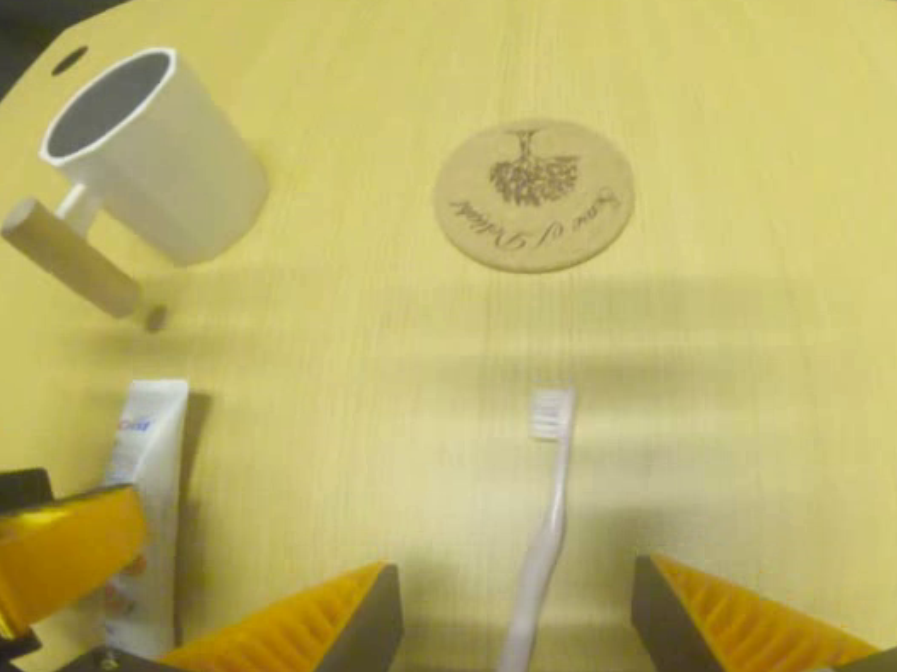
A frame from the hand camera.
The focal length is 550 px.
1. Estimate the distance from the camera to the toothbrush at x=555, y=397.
It's roughly 18.8 cm from the lens.
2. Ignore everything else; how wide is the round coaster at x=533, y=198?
Approximately 8.4 cm.
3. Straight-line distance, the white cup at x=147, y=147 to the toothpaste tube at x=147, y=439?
Close to 12.6 cm.
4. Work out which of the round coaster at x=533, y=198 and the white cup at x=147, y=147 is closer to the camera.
The white cup is nearer.
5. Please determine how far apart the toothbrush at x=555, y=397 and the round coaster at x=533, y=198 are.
Roughly 9.5 cm.
